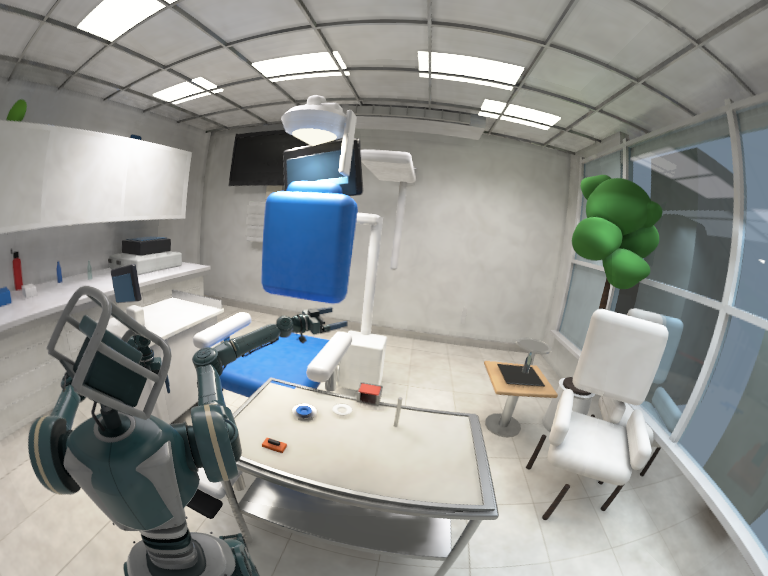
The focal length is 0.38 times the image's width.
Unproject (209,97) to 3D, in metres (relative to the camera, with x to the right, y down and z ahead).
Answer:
(-2.236, -2.441, 2.694)

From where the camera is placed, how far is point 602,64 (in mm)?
1257

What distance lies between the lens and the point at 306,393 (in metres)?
1.32

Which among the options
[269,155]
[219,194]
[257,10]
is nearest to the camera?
[257,10]

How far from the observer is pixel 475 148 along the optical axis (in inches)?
146.32

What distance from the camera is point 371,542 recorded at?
3.021 ft

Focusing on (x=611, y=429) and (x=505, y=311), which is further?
(x=505, y=311)

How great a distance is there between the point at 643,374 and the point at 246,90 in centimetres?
467.2

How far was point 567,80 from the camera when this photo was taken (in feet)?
5.58

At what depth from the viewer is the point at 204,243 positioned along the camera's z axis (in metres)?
4.63

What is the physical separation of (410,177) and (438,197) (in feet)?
2.90

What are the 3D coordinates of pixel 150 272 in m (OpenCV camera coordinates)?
(-2.850, -0.189, 2.751)

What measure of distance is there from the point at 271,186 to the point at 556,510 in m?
5.17

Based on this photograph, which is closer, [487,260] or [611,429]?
[611,429]

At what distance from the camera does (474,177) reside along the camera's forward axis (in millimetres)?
3809

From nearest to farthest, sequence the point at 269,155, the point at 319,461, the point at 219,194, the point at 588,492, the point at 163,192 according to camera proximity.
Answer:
the point at 319,461 < the point at 588,492 < the point at 163,192 < the point at 269,155 < the point at 219,194

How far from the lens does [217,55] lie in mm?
1771

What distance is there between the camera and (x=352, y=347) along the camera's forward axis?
2616mm

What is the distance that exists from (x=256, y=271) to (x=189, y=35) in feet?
12.25

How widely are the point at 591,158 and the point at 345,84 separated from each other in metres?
3.14

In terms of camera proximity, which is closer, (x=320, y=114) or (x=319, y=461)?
(x=319, y=461)

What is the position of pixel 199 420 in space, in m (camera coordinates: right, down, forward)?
(-0.376, 0.270, 0.468)

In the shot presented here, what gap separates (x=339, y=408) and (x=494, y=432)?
1.71 m
